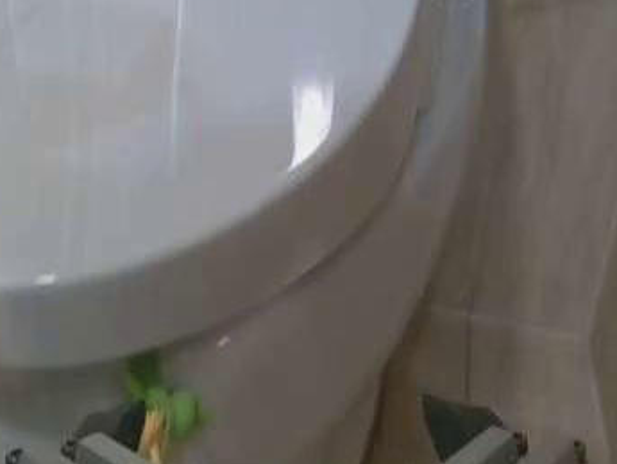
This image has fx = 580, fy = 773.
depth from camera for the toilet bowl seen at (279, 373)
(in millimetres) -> 334 millimetres, roughly.
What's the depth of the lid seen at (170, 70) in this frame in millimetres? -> Roughly 380 millimetres from the viewpoint.
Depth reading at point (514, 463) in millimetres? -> 148 millimetres.
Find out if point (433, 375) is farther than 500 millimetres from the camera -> Yep
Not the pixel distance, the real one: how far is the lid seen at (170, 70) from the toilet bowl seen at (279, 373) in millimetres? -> I get 165 millimetres.
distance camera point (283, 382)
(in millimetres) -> Somewhere near 339 millimetres.
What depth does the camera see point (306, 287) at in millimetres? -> It's 336 millimetres away.
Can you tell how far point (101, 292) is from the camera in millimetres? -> About 265 millimetres.
